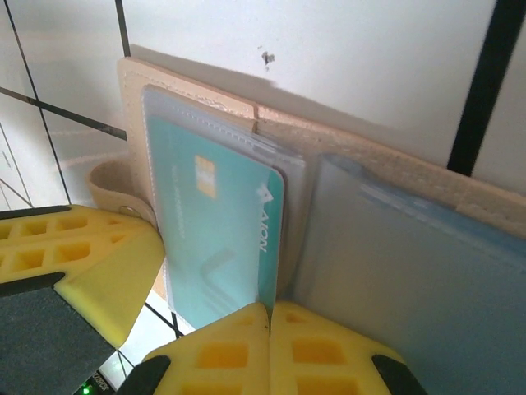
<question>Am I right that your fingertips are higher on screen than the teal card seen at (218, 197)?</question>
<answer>no</answer>
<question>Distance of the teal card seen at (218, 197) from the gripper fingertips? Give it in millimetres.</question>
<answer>38</answer>
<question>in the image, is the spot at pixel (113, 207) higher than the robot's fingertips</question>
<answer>yes</answer>
